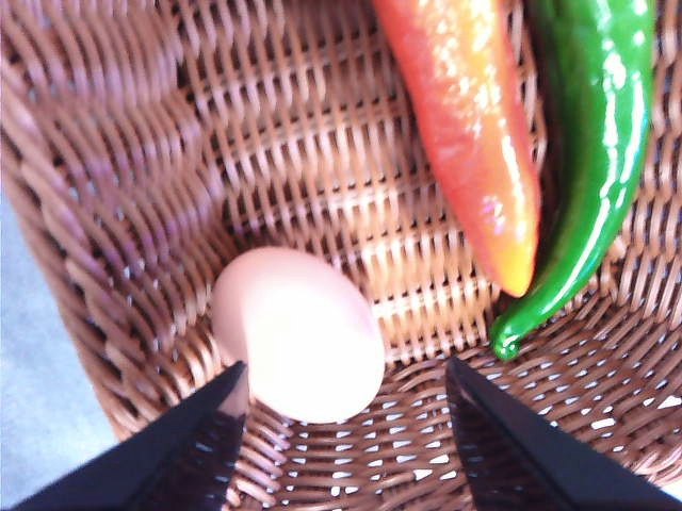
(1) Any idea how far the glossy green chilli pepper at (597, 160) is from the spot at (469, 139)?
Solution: approx. 43mm
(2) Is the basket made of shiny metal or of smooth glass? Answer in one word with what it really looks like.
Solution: Wicker
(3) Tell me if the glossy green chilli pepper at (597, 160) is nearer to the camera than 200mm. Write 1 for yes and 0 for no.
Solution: 1
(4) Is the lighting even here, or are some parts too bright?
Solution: Some parts are too bright, with washed-out highlights.
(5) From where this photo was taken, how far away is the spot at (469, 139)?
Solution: approx. 142mm
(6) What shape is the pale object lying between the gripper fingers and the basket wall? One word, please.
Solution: Oval
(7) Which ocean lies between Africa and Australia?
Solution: The Indian Ocean
